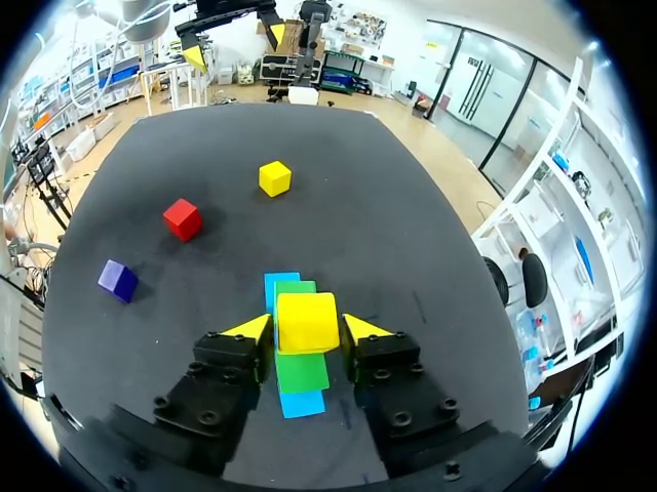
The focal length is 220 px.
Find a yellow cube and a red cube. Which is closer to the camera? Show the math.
Yellow cube: at (274, 176), depth ≈ 25.4 cm
Red cube: at (183, 217), depth ≈ 19.4 cm
Compare the depths: 19.4 < 25.4
Closer to the camera: red cube
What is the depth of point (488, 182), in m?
2.308
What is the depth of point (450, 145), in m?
2.720
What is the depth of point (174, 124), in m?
0.360
